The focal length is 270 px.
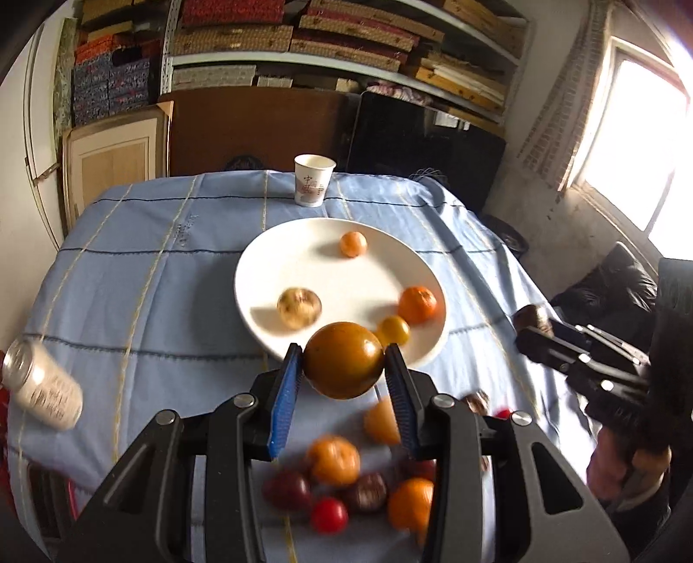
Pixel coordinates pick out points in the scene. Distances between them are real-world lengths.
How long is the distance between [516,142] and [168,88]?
6.324 feet

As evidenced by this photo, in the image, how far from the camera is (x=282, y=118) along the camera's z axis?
102.2cm

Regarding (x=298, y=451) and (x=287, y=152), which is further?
(x=287, y=152)

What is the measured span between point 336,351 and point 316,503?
14.8cm

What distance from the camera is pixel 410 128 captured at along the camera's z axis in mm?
1119

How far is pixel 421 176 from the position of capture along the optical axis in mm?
1312

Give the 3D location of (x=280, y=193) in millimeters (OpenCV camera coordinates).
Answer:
(-123, -181, 494)

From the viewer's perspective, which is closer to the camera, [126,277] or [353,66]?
[126,277]

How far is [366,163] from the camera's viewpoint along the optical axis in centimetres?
121.2

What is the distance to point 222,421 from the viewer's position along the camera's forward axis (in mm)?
67

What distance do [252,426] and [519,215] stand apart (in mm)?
1797

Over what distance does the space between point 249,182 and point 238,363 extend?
15.52 inches

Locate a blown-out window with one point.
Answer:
(640,143)

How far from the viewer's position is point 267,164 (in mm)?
1144

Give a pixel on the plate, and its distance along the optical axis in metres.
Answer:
(269, 277), 0.319 metres

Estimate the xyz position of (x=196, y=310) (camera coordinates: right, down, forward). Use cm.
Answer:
(-16.8, 2.8, 27.3)

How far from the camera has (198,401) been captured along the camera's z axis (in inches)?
8.09

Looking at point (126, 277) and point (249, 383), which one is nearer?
point (249, 383)

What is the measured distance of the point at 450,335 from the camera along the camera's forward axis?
330mm
